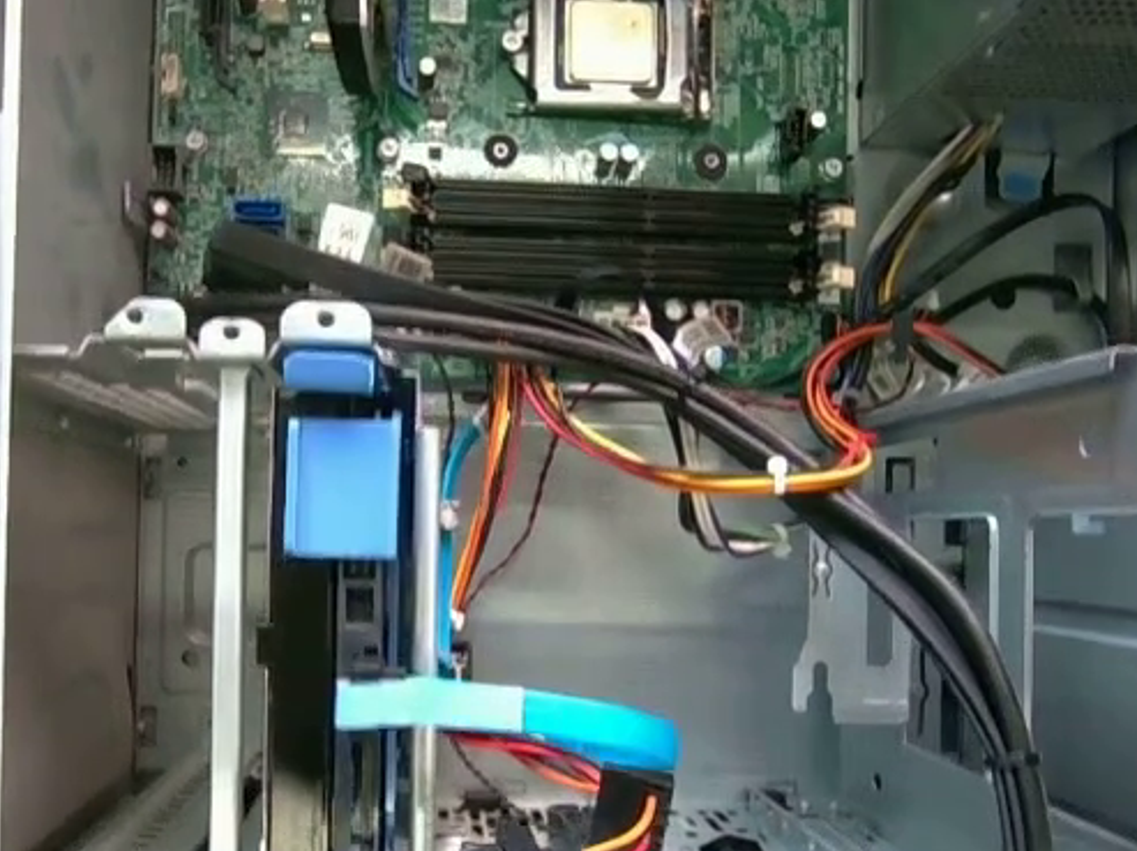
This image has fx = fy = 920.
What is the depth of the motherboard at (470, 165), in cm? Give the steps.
Actual span ≈ 24.2 cm
Opposite edges: (156, 160), (848, 173)
Span in pixels = √((848 − 156)² + (173 − 160)²) = 692 px
Distance = focal length × actual span ÷ span in pixels = 920 × 24.2 ÷ 692 = 32.2 cm
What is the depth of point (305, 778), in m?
0.178
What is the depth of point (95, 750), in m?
0.268
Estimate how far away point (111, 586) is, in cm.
29.3
